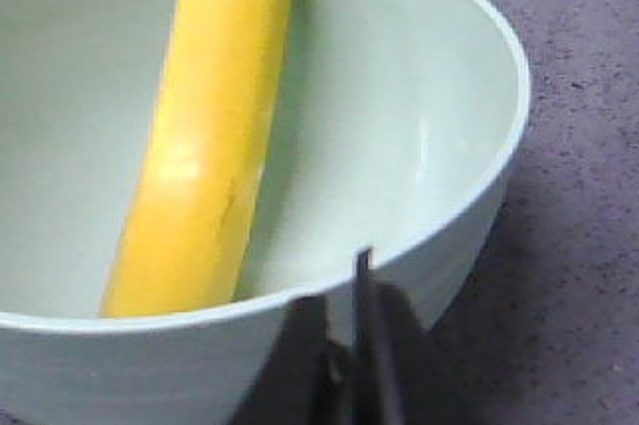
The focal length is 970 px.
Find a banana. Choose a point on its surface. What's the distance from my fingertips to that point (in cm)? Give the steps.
Where the fingertips would meet: pixel (354, 366), depth ~ 11.7 cm
Banana: pixel (214, 103), depth ~ 31.5 cm
Forward = object depth - fingertip depth = 31.5 - 11.7 = 19.8 cm
Right of the fingertips ~ -4.0 cm
Down from the fingertips ~ -3.1 cm
Total distance = sqrt(forward**2 + right**2 + down**2) = sqrt(19.8**2 + (-4.0)**2 + (-3.1)**2) = 20.4 cm
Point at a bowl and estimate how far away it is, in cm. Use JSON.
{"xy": [2, 145], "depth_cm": 33.6}
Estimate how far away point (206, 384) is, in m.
0.221
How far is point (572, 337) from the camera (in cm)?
31.8
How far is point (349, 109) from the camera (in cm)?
36.4
